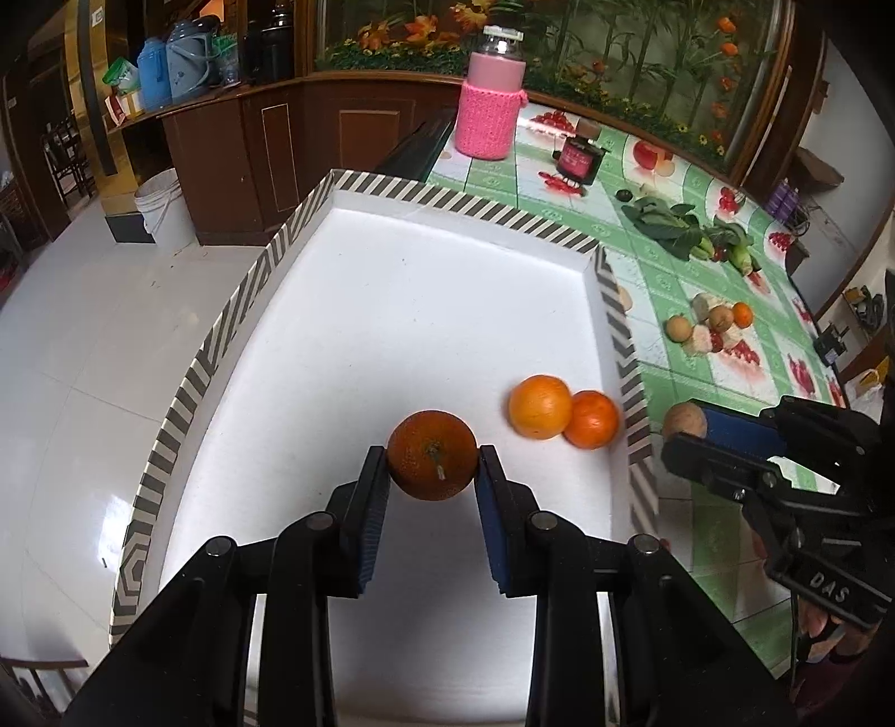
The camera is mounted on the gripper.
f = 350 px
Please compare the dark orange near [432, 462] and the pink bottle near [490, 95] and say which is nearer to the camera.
The dark orange
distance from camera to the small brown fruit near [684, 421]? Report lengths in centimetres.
11.1 cm
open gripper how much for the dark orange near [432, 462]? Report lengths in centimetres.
3.1 cm
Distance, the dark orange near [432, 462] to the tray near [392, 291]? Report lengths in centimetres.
13.9 cm
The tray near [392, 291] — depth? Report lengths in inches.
8.6 in
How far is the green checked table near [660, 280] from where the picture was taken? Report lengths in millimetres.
294 mm
